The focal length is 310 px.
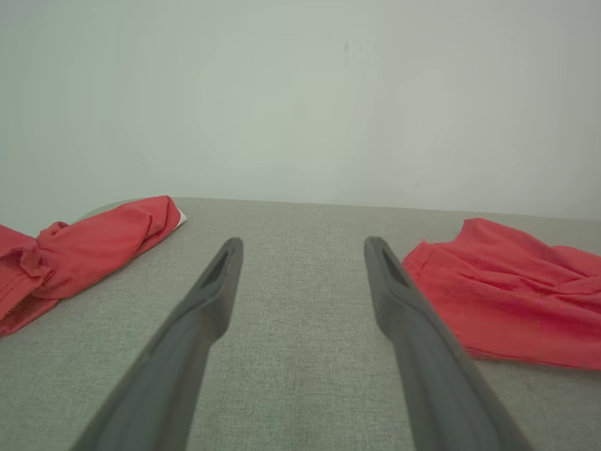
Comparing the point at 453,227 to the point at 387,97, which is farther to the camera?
the point at 387,97

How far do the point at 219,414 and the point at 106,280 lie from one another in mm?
187

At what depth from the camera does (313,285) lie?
298 millimetres

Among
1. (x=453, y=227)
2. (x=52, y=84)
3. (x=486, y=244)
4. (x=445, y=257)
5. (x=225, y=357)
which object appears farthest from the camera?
(x=52, y=84)

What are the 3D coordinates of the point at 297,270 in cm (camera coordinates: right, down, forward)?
(-0.3, 4.8, 31.9)

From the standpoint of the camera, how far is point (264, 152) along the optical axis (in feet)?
2.059

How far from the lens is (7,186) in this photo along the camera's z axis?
25.06 inches

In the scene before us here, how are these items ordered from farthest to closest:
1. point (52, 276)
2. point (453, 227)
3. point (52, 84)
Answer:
point (52, 84) > point (453, 227) > point (52, 276)

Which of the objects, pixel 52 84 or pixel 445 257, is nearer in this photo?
pixel 445 257

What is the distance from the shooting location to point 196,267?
315 mm

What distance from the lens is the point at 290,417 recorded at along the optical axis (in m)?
0.192

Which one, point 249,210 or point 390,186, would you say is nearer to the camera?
point 249,210

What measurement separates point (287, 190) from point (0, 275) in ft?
1.620

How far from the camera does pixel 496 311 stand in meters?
0.265

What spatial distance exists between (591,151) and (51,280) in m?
0.961

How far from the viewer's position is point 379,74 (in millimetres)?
575

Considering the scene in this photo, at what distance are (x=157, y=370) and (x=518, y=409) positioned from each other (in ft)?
0.832

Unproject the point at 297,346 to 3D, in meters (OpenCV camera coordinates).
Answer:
(-0.002, 0.097, 0.236)

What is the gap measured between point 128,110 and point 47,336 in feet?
1.601

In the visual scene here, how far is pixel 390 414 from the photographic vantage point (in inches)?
7.69

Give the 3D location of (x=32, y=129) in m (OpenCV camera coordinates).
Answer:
(-0.537, -0.193, 0.593)

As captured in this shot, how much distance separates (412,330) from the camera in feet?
0.238

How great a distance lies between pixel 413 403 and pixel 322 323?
0.196m
